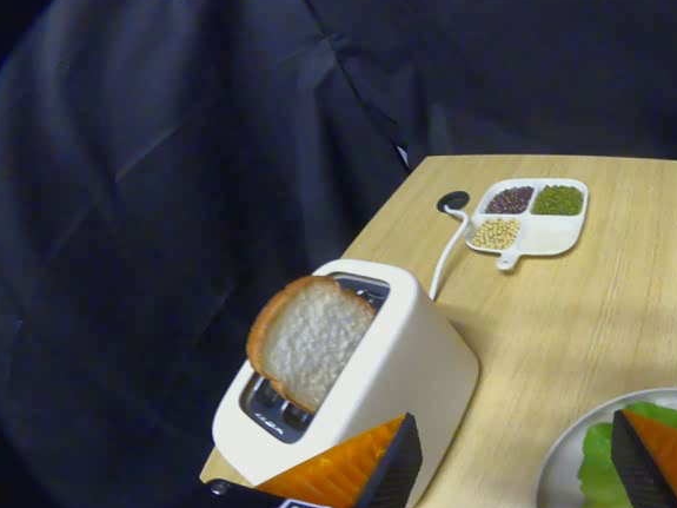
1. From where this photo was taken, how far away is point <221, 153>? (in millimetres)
Close to 916 mm.
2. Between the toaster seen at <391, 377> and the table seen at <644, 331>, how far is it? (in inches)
It's about 10.3 in.
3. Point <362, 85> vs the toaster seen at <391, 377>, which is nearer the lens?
The toaster seen at <391, 377> sits closer.
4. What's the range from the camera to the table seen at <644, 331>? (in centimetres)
Around 28.4 cm.
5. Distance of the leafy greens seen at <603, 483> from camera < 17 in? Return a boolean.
True
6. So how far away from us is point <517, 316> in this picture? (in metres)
0.394 m.
